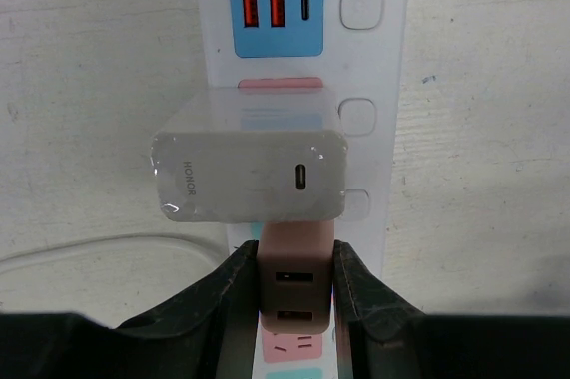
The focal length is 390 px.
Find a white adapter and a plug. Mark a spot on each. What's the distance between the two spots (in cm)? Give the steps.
White adapter: pixel (245, 155), depth ~ 10.8 cm
Plug: pixel (293, 249), depth ~ 12.7 cm
Gap in the image plane ~ 3.1 cm
Depth gap = 12.7 - 10.8 = 1.9 cm
Total distance = sqrt(gap in the image plane**2 + depth gap**2) = sqrt(3.1**2 + 1.9**2) = 3.6 cm
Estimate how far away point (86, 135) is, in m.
0.186
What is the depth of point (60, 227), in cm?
20.7
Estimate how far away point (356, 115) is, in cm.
16.3
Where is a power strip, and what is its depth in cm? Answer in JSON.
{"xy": [324, 22], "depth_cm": 14.6}
